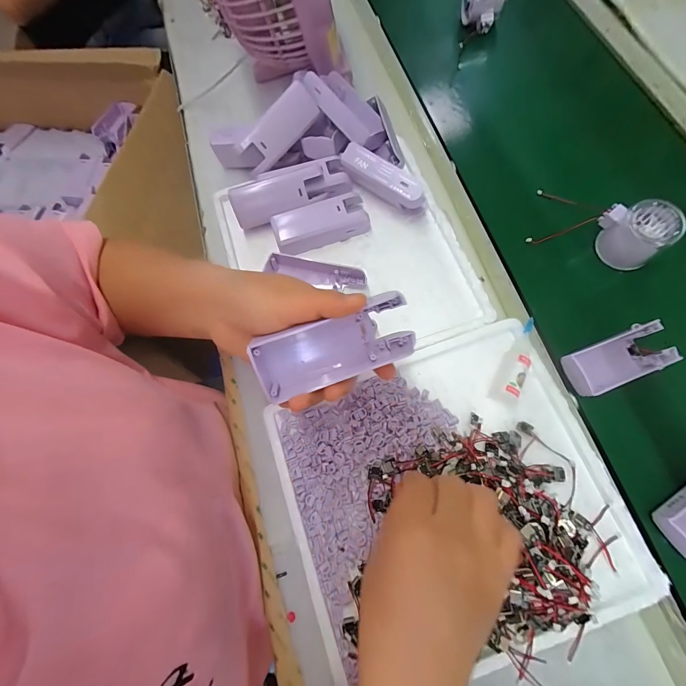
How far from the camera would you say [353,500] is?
0.301 meters

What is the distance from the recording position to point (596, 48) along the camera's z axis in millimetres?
705

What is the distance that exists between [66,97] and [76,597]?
0.822m

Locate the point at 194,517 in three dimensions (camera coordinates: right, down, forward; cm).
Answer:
(-10.1, 11.9, 22.7)

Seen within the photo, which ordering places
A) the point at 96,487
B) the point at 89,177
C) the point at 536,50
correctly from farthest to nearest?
the point at 536,50
the point at 89,177
the point at 96,487

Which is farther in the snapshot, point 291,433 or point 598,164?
point 598,164

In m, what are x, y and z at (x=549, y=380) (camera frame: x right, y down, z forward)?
(0.197, 0.036, 0.320)

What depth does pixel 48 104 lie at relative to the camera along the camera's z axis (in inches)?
24.67

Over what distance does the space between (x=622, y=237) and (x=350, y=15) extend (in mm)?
563

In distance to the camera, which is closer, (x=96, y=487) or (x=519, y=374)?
(x=96, y=487)

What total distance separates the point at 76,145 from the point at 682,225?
0.931 meters

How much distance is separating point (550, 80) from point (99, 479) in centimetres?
117.9

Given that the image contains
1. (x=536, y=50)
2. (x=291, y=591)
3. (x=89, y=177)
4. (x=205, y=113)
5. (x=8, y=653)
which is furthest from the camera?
(x=536, y=50)

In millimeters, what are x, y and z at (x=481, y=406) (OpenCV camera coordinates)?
(135, 62, 324)

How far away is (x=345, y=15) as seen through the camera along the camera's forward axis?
0.565 meters

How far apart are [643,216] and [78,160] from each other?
864mm

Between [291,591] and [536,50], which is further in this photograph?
[536,50]

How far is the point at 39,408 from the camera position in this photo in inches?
7.54

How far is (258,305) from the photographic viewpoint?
216mm

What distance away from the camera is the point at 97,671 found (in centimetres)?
16.2

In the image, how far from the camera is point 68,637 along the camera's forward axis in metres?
0.162

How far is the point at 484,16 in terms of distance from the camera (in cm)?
51.2

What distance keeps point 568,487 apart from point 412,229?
11.93 inches
